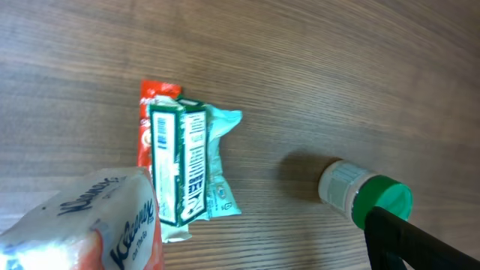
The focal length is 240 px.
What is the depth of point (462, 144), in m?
0.437
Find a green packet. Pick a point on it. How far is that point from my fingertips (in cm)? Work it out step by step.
Where the fingertips would meet: pixel (237, 221), depth ~ 9.5 cm
Green packet: pixel (177, 116), depth ~ 16.7 cm
Forward = object depth - fingertip depth = 16.7 - 9.5 = 7.2 cm
Right of the fingertips ~ -4.2 cm
Down from the fingertips ~ -4.7 cm
Distance = sqrt(forward**2 + right**2 + down**2) = sqrt(7.2**2 + (-4.2)**2 + (-4.7)**2) = 9.6 cm
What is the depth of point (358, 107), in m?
0.320
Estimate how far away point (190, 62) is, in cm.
22.8
